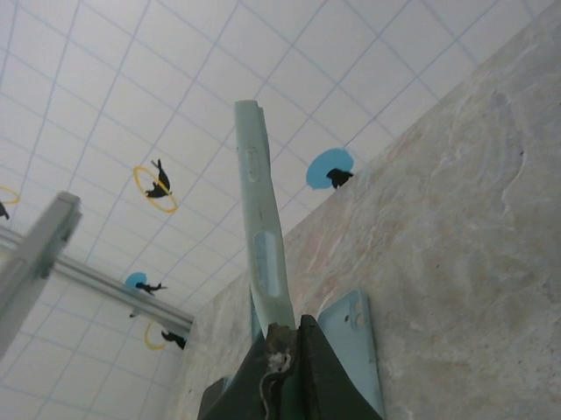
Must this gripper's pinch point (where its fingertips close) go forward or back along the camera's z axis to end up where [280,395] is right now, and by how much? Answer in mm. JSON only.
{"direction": "back", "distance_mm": 26}

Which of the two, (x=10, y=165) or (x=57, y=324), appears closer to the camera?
(x=10, y=165)

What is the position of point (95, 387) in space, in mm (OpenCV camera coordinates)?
(-382, 358, 686)

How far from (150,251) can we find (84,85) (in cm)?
35.9

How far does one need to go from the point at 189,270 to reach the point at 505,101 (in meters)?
0.652

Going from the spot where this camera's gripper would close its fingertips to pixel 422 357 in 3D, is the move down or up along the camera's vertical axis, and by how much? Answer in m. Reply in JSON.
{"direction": "down", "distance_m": 0.083}

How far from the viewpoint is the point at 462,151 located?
1.185 ft

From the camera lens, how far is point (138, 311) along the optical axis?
824mm

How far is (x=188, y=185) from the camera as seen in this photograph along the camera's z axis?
2.011 feet

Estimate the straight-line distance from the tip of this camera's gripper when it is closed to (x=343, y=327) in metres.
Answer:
0.292

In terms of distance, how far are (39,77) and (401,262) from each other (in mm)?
570

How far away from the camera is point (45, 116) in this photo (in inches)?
21.65

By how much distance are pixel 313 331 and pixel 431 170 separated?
355mm

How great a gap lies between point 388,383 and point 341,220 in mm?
250

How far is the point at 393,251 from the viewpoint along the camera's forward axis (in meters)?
0.369

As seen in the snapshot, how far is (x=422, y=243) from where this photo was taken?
0.339 m

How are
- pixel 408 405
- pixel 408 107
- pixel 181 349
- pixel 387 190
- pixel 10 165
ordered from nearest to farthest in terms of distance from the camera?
pixel 408 405
pixel 387 190
pixel 408 107
pixel 10 165
pixel 181 349

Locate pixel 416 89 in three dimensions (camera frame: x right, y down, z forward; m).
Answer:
(0.182, -0.166, 0.467)

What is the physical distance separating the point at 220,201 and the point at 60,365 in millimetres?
461

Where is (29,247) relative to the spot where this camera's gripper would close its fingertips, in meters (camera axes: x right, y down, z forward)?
(-0.094, -0.021, 0.027)

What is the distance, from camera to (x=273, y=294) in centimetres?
8.7

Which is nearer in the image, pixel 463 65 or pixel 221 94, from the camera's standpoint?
pixel 463 65

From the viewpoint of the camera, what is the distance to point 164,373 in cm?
78.4

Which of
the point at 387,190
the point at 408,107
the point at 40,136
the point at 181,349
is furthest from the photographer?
the point at 181,349

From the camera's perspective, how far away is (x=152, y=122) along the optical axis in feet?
1.771

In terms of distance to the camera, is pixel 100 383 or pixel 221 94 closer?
pixel 221 94

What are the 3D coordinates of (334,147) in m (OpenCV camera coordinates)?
(0.079, -0.099, 0.536)
